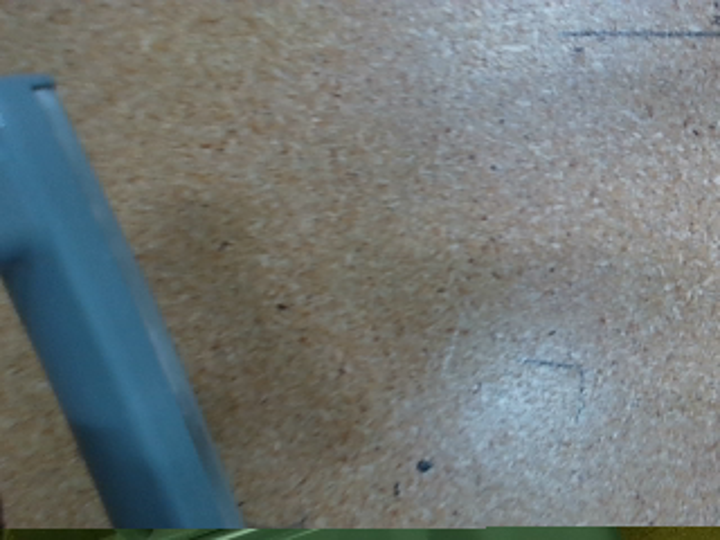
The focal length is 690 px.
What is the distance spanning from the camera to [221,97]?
0.612ft

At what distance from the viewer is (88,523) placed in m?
0.21

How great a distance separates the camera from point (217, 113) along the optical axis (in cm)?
18.7

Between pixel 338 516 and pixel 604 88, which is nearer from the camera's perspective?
pixel 604 88

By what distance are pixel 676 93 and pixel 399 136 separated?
69 mm

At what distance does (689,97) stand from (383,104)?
76mm

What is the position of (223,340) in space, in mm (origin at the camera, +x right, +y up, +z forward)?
(-42, -21, 196)

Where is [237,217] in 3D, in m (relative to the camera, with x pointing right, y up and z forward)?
(-0.037, 0.014, 0.190)

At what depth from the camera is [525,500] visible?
0.624 ft

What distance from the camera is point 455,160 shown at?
0.18 m

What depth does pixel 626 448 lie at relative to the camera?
184 mm

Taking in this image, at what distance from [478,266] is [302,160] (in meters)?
0.06

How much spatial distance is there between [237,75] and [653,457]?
0.15 meters

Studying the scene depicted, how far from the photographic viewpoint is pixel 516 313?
183mm

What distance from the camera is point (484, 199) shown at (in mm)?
181

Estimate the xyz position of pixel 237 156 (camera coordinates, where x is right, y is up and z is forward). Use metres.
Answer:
(-0.037, 0.031, 0.188)

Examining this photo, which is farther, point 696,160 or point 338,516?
point 338,516

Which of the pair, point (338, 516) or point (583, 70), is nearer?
point (583, 70)

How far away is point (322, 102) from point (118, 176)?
0.202 ft

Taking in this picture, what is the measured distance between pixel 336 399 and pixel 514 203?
7.3 cm

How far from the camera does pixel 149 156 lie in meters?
0.19
